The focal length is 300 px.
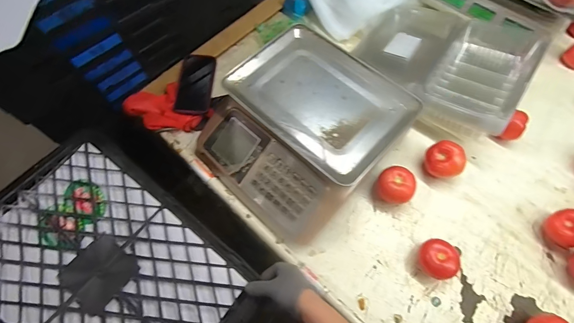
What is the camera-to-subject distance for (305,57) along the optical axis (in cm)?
64.5

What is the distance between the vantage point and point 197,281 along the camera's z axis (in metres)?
0.524

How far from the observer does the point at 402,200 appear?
589mm

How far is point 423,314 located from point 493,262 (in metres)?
0.169

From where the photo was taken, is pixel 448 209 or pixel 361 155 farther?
pixel 448 209

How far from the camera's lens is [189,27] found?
2.339 ft

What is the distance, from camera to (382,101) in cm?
60.0

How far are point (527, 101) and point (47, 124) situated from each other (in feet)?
3.541

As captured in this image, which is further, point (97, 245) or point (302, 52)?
point (302, 52)

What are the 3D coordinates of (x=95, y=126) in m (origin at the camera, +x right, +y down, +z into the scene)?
(-0.449, -0.082, 0.711)

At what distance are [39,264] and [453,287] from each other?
736 millimetres

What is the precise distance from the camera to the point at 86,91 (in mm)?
644

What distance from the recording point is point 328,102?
62.0cm

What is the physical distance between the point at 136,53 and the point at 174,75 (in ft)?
0.336

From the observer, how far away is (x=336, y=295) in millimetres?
539

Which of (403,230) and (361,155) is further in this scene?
(403,230)

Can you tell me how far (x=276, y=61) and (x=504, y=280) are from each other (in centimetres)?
59.8

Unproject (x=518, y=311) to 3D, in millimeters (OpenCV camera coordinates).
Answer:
(398, 259, 527)

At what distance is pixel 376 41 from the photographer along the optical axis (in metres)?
0.774

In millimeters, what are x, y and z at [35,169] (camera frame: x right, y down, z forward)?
(-491, 16, 591)

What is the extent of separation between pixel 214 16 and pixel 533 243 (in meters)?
0.838
